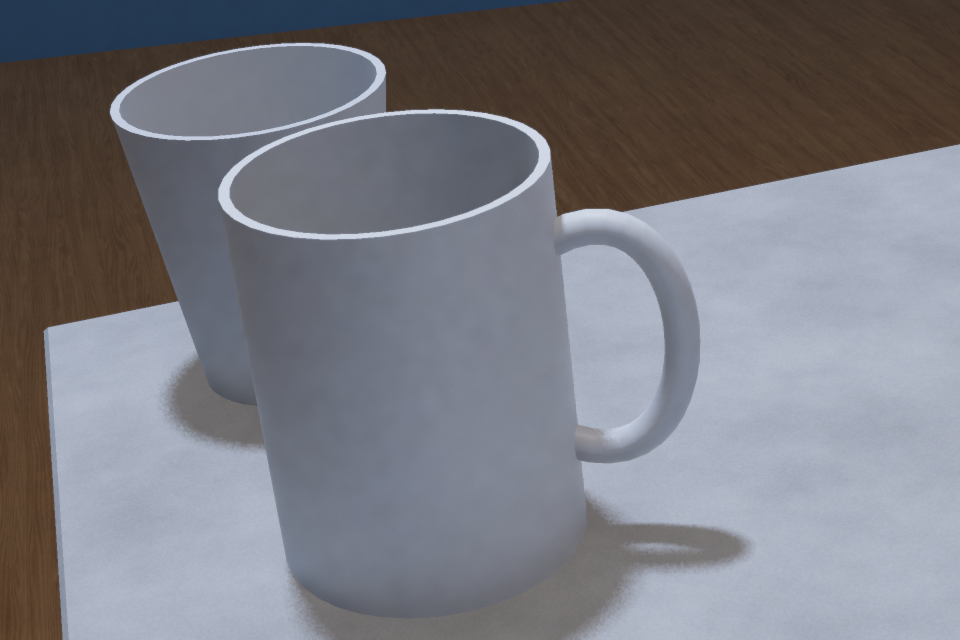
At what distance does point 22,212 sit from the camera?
9.680 feet

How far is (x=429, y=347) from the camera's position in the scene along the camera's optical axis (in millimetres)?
472

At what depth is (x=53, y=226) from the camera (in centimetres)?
288.2

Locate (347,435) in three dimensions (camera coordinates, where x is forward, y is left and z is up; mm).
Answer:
(486, 35, -30)

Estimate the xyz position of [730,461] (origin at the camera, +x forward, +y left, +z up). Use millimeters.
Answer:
(564, -76, -43)

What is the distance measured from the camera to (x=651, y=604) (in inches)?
19.79

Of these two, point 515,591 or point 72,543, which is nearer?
point 515,591

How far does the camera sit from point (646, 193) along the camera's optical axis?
2739mm

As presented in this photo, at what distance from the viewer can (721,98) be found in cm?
306.0

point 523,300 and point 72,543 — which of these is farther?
point 72,543

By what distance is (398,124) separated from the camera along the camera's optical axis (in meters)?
0.537

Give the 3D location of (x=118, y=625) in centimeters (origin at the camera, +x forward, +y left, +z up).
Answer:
(52.2, 10.2, -8.6)

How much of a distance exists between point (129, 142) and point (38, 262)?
2238mm

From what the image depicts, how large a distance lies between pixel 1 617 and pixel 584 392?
4.743 ft

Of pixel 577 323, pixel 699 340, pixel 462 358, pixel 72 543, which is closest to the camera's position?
pixel 462 358

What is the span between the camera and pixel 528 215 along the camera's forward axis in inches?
18.80

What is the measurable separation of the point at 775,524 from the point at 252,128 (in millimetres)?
244

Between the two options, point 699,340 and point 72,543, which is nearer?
point 699,340

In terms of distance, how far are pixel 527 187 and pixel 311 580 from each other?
132 mm

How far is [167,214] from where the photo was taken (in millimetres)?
597

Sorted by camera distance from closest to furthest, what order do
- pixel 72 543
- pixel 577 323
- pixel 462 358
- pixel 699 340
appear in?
pixel 462 358 < pixel 699 340 < pixel 72 543 < pixel 577 323

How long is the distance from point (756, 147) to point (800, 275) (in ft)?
7.266

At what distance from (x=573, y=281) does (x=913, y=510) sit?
196 mm
